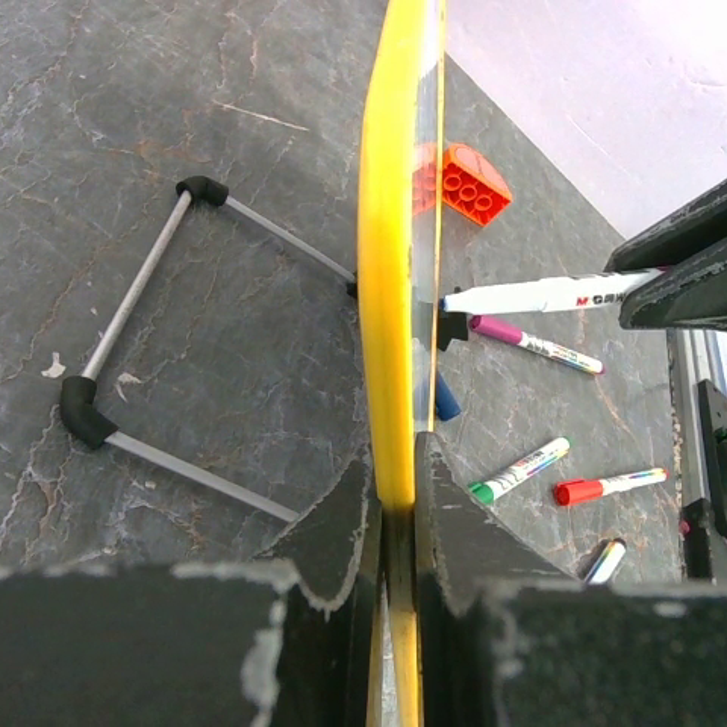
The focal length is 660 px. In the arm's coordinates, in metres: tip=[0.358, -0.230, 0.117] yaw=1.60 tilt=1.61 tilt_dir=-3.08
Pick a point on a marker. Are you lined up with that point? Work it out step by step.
Marker: at (518, 477)
Spot straight below the gripper: (208, 605)
Offset right in the image ≈ 0.154 m
Offset up in the image ≈ 0.107 m
Image right, in the arm's axes = (cos(yaw), sin(yaw)) = (cos(1.60), sin(1.60)) = (-0.029, 1.000)
Image up, in the arm's axes = (-sin(yaw), cos(yaw)) = (-1.000, -0.029)
Move = offset right × image right + offset up × image up = 0.154 × (-0.029, 1.000) + 0.107 × (-1.000, -0.029) = (-0.111, 0.151) m
Goal = tip + move = (0.358, -0.230) + (-0.111, 0.151) = (0.247, -0.079) m
Distance to move = √((-0.111)² + 0.151²) = 0.187 m
Lined up (within 0.02 m)? 0.187 ≥ 0.02, so no
